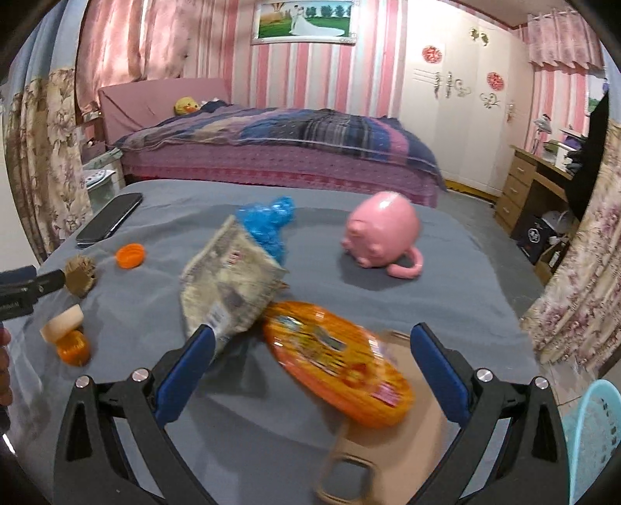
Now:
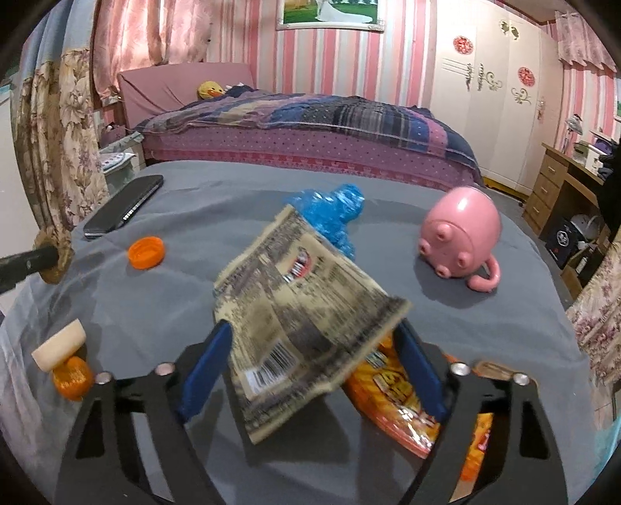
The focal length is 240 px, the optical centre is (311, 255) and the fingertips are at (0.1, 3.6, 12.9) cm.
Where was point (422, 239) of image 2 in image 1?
[344, 237]
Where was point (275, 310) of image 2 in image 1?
[216, 285]
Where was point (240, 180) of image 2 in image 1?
[206, 197]
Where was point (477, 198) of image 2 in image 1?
[397, 199]
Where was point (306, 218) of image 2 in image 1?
[244, 224]
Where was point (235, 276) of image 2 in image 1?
[194, 268]
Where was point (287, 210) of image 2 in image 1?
[231, 219]
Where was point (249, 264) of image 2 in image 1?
[204, 259]
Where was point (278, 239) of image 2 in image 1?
[223, 240]
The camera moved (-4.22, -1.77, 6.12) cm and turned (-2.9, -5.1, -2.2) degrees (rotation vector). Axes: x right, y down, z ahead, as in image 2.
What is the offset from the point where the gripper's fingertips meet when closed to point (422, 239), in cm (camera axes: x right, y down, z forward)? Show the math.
In image 1: (344, 237)
Lens distortion: too large to triangulate
Estimated depth ~ 20.8 cm
Right of the camera ~ 10.5 cm
Down from the camera ~ -1.5 cm
Offset = (right, down, depth) - fingertips = (10.5, -1.5, 20.8) - (0.1, 3.6, 12.9) = (10.4, -5.1, 7.9) cm
Between the fingers? no
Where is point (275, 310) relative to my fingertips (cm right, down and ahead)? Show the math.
In image 1: (216, 285)
Lens distortion: small
Without the rotation = (216, 285) rotated by (2.9, 5.1, 2.2) degrees = (239, 269)
Disparity in y = 269 - 310 = -41 px
Pixels from centre = 269 - 255 = 14 px
Depth = (focal length * move down - pixels from centre * move ahead) / disparity = (240 * (-1.77) - 14 * 6.12) / (-41) = (-424.8 - 85.68) / (-41) = -510.48 / (-41) = 12.5 cm
Right of the camera = (x - centre x) * depth / focal length = (275 - 311) * 12.5 / 240 = -1.9 cm
Down from the camera = (y - centre y) * depth / focal length = (310 - 255) * 12.5 / 240 = 2.9 cm
Offset = (right, down, depth) - fingertips = (-1.9, 2.9, 12.5) - (0.1, 3.6, 12.9) = (-2.0, -0.7, -0.4) cm
Between the fingers? maybe
